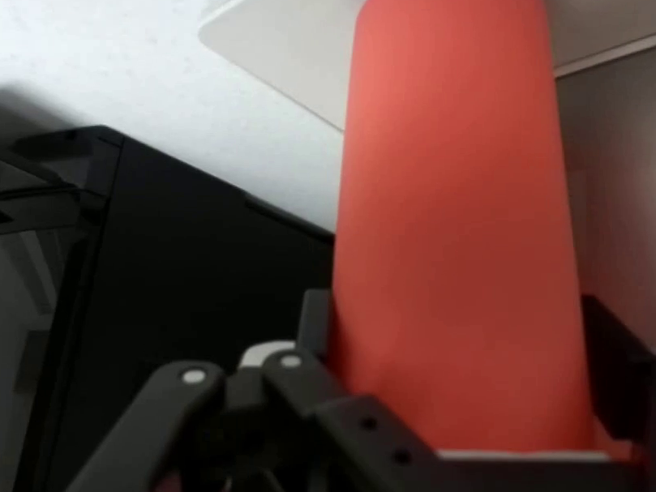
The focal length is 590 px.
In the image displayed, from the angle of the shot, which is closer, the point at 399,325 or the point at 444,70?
the point at 399,325

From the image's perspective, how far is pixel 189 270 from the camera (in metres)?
0.362

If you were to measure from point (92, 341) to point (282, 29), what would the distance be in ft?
0.622

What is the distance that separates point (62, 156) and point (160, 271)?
0.277 feet

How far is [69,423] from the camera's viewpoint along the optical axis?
0.945ft

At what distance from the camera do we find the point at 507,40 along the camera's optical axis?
0.531 feet

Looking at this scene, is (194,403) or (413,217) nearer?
(194,403)

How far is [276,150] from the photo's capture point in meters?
0.346

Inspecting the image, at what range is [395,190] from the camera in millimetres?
148

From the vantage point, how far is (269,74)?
23.6 cm

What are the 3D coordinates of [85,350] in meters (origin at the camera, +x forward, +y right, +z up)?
(0.303, -0.122, -0.053)

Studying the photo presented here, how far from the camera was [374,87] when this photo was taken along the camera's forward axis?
0.166 metres

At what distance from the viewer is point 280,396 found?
11.0 cm

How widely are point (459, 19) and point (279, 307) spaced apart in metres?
0.283

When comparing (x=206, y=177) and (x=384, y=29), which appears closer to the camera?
(x=384, y=29)

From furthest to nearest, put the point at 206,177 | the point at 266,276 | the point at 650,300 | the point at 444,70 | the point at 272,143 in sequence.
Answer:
the point at 266,276, the point at 206,177, the point at 272,143, the point at 650,300, the point at 444,70

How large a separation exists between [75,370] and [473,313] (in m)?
0.232

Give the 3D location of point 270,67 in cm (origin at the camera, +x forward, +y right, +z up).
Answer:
(23.2, -2.2, 6.9)

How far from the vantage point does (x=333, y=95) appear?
0.246 meters

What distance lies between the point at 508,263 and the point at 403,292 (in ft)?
0.082

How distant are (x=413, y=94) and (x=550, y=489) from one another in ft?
0.339

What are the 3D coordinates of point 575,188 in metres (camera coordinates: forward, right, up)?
(0.206, 0.086, 0.020)

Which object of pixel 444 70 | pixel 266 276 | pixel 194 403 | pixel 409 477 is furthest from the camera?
pixel 266 276
